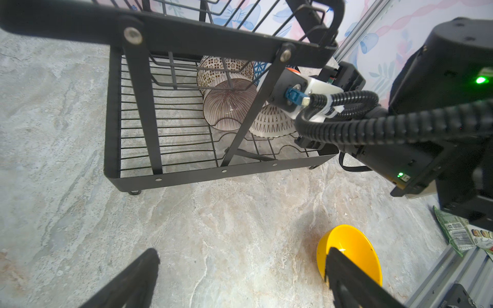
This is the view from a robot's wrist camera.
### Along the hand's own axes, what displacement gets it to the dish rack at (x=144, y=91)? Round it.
Left: 6 cm / up: 7 cm / forward: 6 cm

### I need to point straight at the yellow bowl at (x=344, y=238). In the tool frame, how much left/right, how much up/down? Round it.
Right: 19 cm / down: 18 cm

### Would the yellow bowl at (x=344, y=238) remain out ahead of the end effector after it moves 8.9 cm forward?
Yes

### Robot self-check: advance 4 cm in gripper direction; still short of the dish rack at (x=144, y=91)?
Yes

